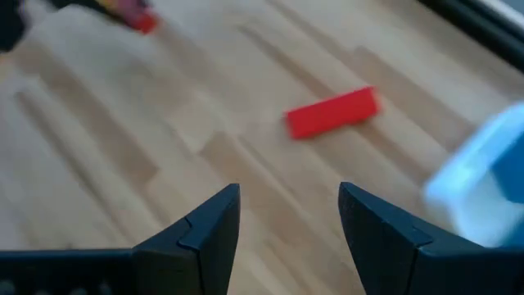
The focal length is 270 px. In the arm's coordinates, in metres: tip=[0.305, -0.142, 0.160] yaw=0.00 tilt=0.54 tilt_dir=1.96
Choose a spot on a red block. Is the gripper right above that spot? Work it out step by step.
Red block: at (345, 110)
Spot straight below the gripper: (313, 188)
Offset right in the picture ≈ 0.033 m
Offset up in the picture ≈ 0.077 m
Picture right, in the arm's axes = (cos(yaw), sin(yaw)) = (cos(0.00), sin(0.00)) = (1.000, 0.000)
Picture up, in the arm's axes = (-sin(yaw), cos(yaw)) = (0.000, 1.000)
Move = offset right * picture right + offset up * picture up = 0.033 * (1.000, 0.000) + 0.077 * (0.000, 1.000) = (0.033, 0.077) m
Goal = tip + move = (0.305, -0.142) + (0.033, 0.077) = (0.338, -0.065) m
Length of the move = sqrt(0.033^2 + 0.077^2) = 0.084 m
Lined up (within 0.02 m)? 0.084 >= 0.02, so no
